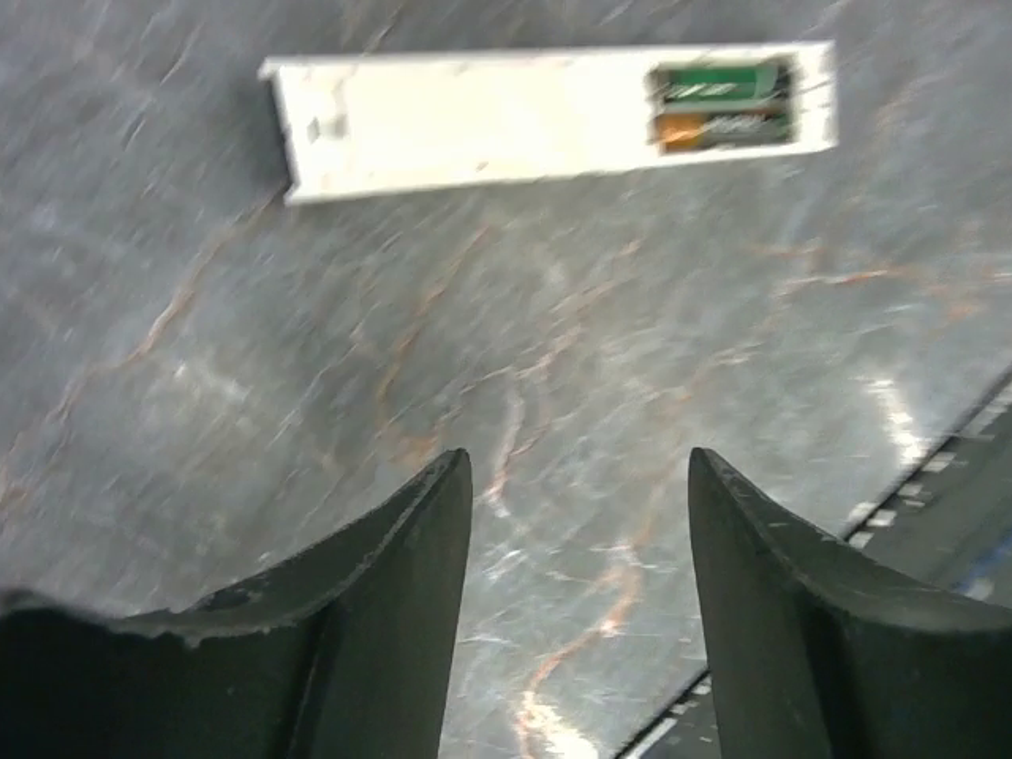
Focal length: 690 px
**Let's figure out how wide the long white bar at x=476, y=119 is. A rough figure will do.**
I'd say 0.03 metres.

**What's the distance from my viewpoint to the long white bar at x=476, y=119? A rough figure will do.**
Estimated at 0.16 metres.

